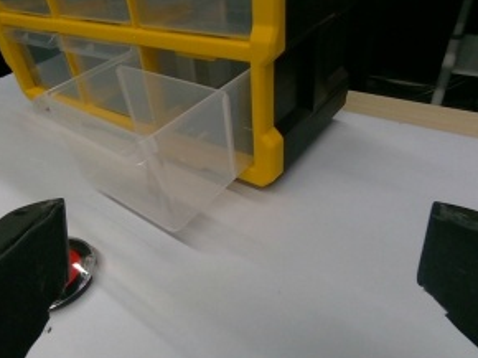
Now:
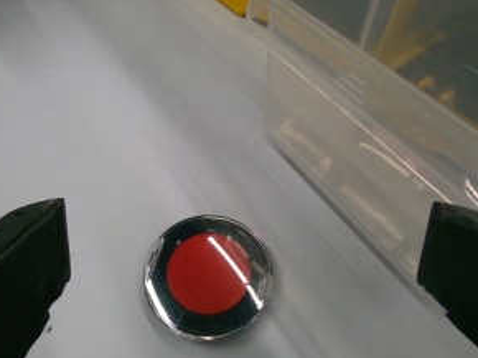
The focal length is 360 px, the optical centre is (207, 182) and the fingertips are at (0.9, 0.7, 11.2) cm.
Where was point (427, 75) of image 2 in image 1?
[190, 127]
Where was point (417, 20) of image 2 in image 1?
[173, 101]
